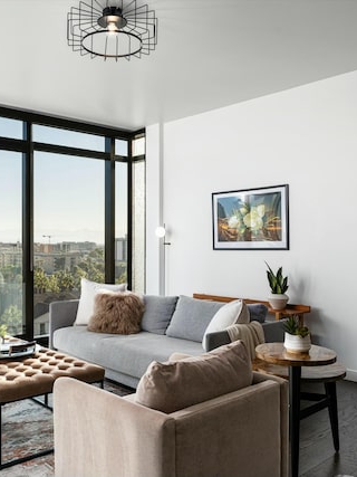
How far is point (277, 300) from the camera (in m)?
4.438
